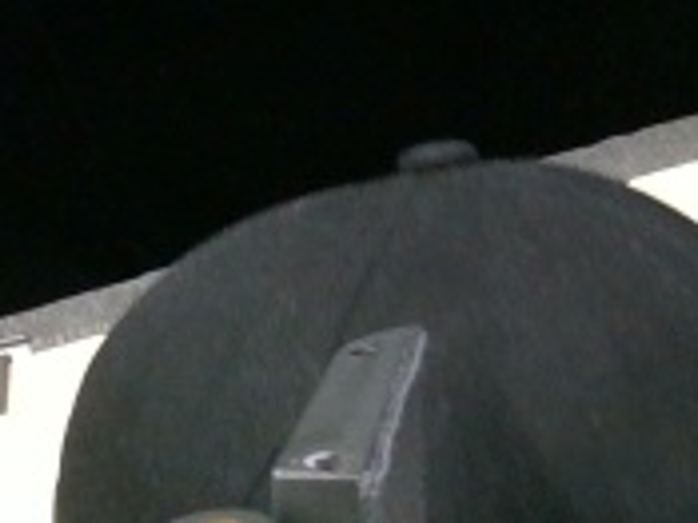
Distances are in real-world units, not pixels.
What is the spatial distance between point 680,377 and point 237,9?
37.69 inches

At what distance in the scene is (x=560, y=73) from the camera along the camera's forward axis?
3.926 feet

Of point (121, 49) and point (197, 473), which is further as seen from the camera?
point (121, 49)

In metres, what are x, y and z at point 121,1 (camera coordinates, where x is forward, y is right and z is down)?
(0.987, -0.232, -0.270)

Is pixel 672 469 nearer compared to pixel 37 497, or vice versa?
pixel 672 469

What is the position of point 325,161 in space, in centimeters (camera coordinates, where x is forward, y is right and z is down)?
(118.7, -2.6, -13.0)

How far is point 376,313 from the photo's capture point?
0.14m

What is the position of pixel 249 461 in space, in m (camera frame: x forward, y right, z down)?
(0.129, -0.014, 0.029)

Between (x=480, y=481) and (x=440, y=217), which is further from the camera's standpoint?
(x=440, y=217)

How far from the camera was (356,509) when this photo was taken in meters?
0.07

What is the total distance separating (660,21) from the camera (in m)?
1.19

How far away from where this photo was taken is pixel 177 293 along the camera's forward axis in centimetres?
17.0

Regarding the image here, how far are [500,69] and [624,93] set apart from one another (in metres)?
0.21

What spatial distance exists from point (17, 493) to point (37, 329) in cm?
89.7

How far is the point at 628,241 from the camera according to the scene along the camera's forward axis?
0.15m

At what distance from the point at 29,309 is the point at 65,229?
0.14 m

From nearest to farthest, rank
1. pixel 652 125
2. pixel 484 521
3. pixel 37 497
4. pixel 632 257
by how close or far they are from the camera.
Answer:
pixel 484 521 < pixel 632 257 < pixel 37 497 < pixel 652 125

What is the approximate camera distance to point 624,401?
5.08 inches

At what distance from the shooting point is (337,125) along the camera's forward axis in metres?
1.16

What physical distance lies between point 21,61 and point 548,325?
965mm

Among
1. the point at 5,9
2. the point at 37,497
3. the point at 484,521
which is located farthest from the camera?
the point at 5,9

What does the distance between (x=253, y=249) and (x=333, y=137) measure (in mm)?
1012

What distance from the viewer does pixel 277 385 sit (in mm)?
141
